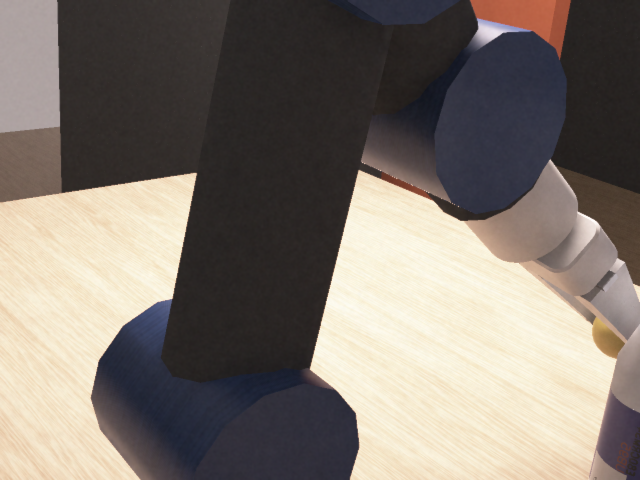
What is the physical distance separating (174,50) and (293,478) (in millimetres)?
1475

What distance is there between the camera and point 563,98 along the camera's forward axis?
1.691 feet

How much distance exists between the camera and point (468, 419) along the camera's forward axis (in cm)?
77.6

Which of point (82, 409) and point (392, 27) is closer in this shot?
point (392, 27)

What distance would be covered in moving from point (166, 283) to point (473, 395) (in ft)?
1.19

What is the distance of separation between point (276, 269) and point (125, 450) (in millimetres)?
138

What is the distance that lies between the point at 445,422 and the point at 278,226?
406mm

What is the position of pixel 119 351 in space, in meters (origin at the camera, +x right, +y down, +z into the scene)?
(-0.110, 0.061, 0.488)

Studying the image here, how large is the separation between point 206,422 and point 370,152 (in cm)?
19.1

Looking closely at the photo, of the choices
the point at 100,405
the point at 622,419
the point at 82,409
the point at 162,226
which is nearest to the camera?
the point at 100,405

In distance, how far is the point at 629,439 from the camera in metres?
0.60

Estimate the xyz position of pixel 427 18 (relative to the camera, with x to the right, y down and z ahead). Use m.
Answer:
(0.048, -0.099, 0.400)

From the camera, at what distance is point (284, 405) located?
0.43m

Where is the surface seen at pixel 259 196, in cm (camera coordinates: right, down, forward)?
(-2.8, -2.0, 41.5)

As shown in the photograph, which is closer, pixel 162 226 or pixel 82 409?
pixel 82 409

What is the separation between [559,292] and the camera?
689 mm

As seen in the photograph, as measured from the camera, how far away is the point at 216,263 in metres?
0.43

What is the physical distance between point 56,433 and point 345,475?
31.9cm

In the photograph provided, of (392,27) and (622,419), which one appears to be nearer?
(392,27)

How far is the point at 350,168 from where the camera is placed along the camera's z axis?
16.97 inches

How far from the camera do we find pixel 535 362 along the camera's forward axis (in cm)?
88.3

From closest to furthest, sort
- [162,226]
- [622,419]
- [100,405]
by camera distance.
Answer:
[100,405]
[622,419]
[162,226]

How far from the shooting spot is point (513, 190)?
0.52 meters
